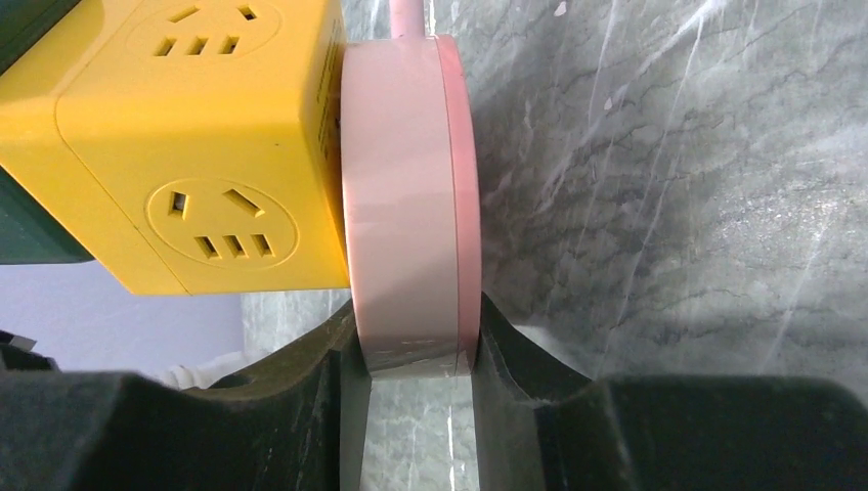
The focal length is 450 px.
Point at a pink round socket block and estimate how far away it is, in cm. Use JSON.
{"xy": [407, 153], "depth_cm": 9.7}
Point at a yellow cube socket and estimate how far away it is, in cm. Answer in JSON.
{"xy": [170, 113], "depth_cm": 8.1}
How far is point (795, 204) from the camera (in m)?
0.088
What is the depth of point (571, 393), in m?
0.071
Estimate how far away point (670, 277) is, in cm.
11.0
